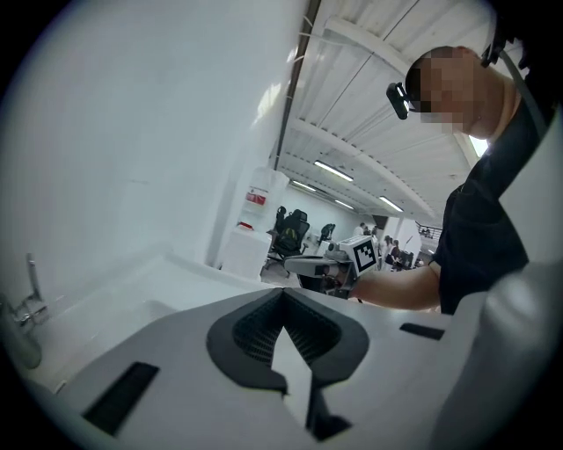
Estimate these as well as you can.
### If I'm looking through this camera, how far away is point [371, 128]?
1.69 metres

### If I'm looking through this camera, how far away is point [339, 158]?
3.23 metres

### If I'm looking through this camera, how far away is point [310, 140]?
2.90 metres

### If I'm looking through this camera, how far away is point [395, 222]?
4.27 metres

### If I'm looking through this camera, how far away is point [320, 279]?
0.28 metres

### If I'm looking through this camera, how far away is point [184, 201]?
0.48 metres

